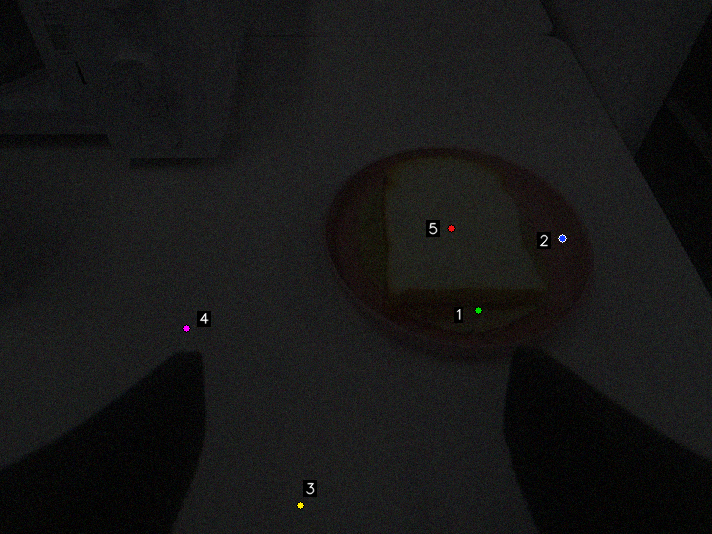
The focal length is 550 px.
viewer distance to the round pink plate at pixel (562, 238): 17.9 inches
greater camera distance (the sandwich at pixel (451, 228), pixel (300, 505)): the sandwich at pixel (451, 228)
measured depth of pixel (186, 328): 16.2 inches
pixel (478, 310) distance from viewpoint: 15.7 inches
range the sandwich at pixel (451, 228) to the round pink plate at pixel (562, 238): 4.2 inches
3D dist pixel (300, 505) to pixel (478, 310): 6.9 inches
